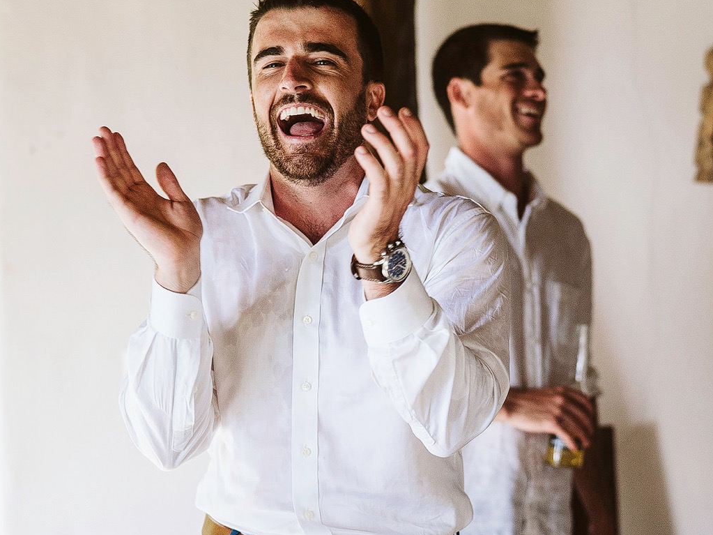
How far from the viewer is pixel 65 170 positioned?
2.26 m

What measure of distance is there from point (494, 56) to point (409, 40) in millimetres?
271

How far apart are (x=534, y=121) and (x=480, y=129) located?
182mm

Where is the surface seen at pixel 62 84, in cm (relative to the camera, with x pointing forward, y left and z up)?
(225, 75, 46)

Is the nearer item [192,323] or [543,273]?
[192,323]

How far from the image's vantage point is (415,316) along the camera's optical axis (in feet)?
4.33

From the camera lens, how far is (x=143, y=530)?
231 cm

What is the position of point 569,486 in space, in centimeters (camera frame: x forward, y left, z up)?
(232, -55, -56)

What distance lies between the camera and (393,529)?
1.50 metres

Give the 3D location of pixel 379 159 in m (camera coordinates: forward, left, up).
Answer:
(1.38, -0.03, 0.17)

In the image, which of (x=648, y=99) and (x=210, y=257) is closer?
(x=210, y=257)

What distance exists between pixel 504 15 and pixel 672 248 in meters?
0.82

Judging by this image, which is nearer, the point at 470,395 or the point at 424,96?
the point at 470,395

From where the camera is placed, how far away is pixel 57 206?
2262 mm

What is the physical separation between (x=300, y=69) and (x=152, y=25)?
2.85ft

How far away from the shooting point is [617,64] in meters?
2.54

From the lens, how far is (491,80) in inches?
97.4

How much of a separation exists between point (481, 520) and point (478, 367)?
3.25ft

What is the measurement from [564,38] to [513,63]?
0.73ft

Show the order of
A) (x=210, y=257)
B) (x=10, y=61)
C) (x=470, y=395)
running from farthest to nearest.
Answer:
1. (x=10, y=61)
2. (x=210, y=257)
3. (x=470, y=395)

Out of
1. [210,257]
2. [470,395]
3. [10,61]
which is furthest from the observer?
[10,61]

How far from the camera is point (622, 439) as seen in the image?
2578 millimetres

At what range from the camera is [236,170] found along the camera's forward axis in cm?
237
